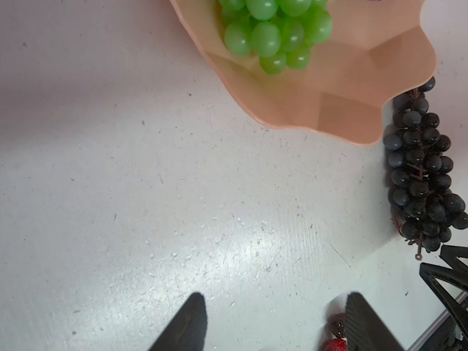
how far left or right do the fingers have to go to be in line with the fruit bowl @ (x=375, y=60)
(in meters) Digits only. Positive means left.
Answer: -0.094
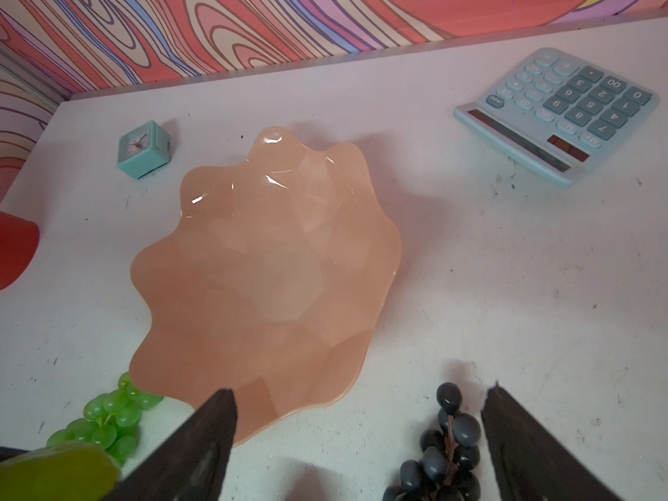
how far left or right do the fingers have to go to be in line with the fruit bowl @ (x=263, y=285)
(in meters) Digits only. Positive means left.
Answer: +0.098
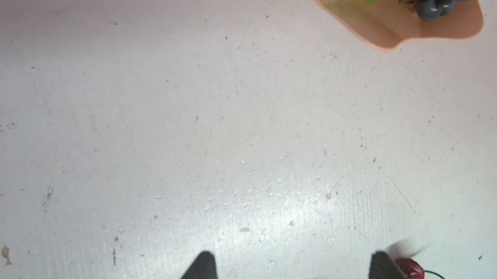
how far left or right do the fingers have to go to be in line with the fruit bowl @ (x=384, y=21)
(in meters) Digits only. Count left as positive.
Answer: -0.074
